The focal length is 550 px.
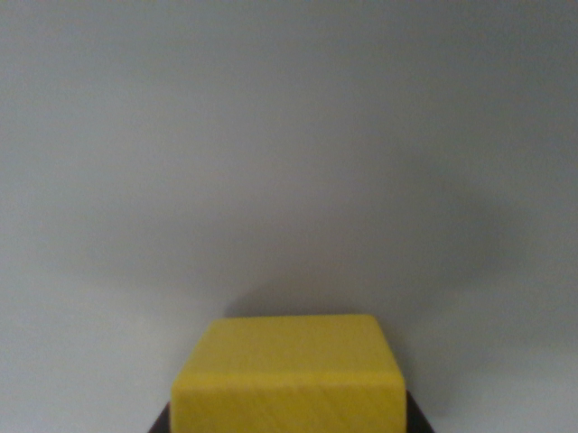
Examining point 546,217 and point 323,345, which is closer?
point 323,345

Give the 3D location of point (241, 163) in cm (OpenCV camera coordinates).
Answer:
(-1.3, -1.5, 14.3)

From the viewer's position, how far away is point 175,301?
0.483ft

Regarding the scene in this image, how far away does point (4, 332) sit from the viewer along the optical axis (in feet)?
0.493

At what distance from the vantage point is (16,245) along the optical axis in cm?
14.8

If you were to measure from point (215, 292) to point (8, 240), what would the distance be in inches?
2.23

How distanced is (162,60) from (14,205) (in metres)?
0.054

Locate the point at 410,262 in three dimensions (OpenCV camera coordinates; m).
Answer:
(0.030, 0.010, 0.143)

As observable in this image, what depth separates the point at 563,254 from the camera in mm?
141

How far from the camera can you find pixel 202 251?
14.5cm

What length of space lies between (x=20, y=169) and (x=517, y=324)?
13.5 centimetres

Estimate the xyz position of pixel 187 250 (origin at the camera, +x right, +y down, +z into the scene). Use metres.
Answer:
(-0.028, 0.007, 0.146)

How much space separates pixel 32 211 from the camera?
14.7 centimetres

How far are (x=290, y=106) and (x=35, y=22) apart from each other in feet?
0.223

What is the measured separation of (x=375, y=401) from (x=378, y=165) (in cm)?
6.3

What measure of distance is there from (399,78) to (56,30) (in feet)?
0.287

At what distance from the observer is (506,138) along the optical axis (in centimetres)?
13.9

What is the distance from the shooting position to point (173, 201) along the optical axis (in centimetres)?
14.4

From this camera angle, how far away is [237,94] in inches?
5.54

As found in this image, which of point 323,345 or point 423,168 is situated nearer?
point 323,345

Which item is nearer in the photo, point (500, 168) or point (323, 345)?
point (323, 345)
